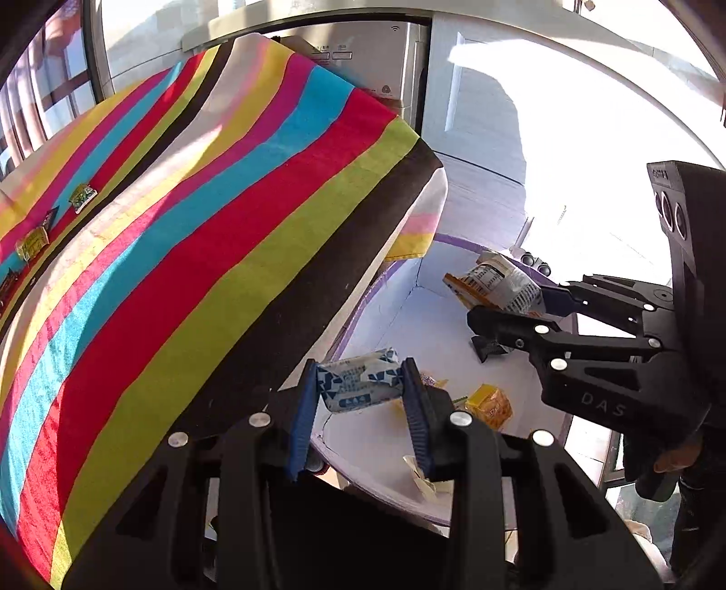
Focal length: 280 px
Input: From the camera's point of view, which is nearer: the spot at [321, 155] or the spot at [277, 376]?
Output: the spot at [277, 376]
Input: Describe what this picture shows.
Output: A black gripper holds a small packet above a white bin with a few wrappers in it, next to a surface draped in a colourful cloth, while a second gripper on the right holds another packet.
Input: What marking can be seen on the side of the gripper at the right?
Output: The letters "DAS" are printed on its black arm.
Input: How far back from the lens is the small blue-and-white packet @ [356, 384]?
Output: approx. 0.108 metres
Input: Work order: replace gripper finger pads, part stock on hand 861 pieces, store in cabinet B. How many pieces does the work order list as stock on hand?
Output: The work order lists 861 pieces on hand.
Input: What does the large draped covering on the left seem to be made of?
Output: Woven fabric
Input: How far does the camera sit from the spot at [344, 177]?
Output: approx. 0.238 metres
